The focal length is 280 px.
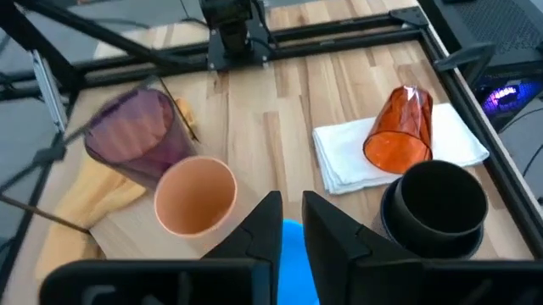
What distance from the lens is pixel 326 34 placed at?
0.591m

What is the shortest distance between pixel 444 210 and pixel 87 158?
1.795ft

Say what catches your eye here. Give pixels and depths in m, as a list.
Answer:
- red-orange tumbler [403, 127]: 0.358 m
- blue mug [296, 253]: 0.328 m
- black mug [437, 203]: 0.308 m

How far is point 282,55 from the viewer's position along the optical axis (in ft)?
1.855

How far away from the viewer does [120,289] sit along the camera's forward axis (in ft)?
0.118

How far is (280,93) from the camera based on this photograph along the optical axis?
52.6 centimetres

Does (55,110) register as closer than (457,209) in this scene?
No

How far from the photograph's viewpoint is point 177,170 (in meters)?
0.266

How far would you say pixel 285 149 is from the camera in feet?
1.519

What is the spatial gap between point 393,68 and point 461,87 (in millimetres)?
119

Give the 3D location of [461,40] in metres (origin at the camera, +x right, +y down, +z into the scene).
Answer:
(0.535, -0.320, 0.761)

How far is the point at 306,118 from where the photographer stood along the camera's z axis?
49.0 cm

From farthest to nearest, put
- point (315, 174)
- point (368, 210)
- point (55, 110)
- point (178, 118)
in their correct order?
point (55, 110), point (315, 174), point (368, 210), point (178, 118)

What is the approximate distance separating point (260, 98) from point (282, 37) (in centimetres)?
16.5

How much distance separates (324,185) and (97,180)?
0.363 meters

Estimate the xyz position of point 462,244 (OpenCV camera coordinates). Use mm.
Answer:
(187, 87, 265)

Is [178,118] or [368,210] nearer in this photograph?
[178,118]

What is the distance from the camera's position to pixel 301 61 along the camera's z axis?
562mm
